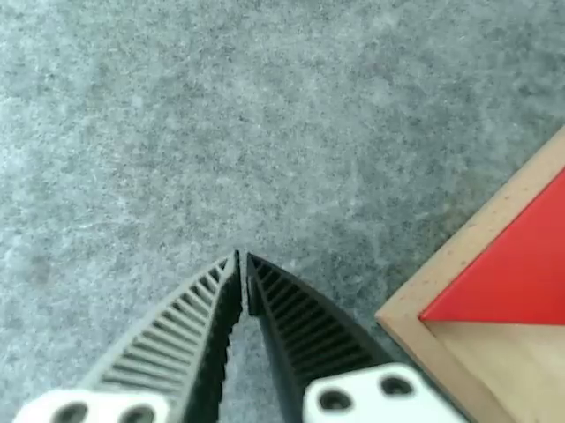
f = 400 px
* **the spot at pixel (236, 409) distance from lens:** 12.2 cm
* **distance from camera to the spot at pixel (372, 64):** 14.1 cm
* **real distance the spot at pixel (290, 42) to the spot at pixel (48, 130):** 8.8 cm
